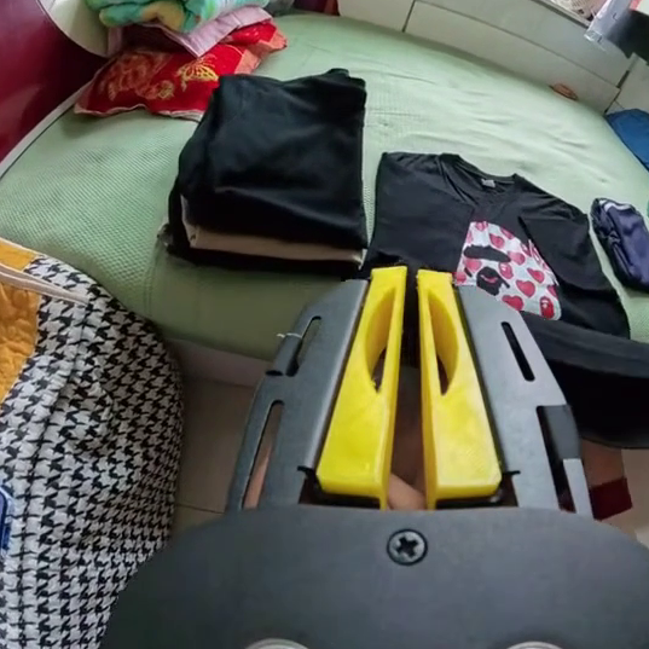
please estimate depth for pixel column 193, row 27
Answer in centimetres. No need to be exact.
about 70 cm
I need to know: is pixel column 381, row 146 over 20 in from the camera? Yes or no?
yes
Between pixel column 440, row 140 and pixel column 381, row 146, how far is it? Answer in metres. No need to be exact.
about 0.22 m
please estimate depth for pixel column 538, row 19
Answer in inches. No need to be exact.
about 49 in
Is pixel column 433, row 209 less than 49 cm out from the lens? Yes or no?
no
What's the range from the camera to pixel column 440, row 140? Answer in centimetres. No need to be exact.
about 88 cm
